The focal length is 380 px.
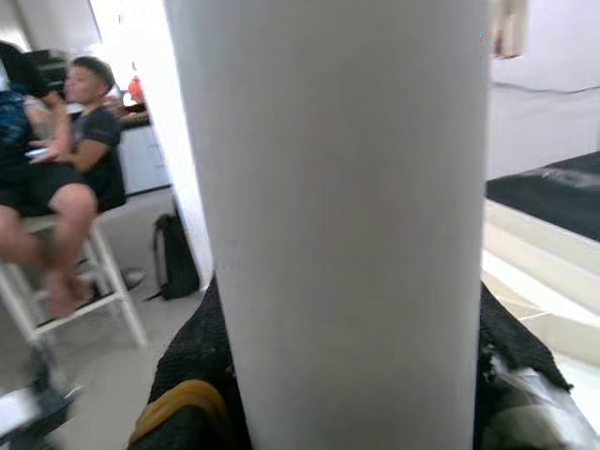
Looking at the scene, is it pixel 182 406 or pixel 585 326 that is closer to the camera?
pixel 182 406

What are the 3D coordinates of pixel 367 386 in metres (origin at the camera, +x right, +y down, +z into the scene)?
(0.011, 0.027, 0.060)

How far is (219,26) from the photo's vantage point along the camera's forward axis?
1.81 inches

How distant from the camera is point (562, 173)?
634mm

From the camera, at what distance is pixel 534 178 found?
640mm

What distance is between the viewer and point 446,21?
46mm

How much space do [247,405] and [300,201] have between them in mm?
37

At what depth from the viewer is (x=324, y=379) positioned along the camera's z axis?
60 millimetres

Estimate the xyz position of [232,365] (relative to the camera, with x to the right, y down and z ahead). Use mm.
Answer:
(-12, 25, 65)

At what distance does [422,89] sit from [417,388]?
46 millimetres

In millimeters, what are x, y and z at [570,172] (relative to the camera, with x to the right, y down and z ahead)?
(452, -78, 634)

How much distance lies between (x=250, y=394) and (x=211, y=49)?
52 mm

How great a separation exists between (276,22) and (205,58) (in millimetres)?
11

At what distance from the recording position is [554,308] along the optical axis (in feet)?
1.157

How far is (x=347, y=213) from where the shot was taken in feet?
0.165

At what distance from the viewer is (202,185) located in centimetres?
6.0

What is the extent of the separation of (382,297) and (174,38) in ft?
0.154

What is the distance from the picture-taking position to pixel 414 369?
6.0 cm

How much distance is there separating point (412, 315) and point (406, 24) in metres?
0.039

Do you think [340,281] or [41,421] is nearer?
[340,281]

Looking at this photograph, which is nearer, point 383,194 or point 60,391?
point 383,194
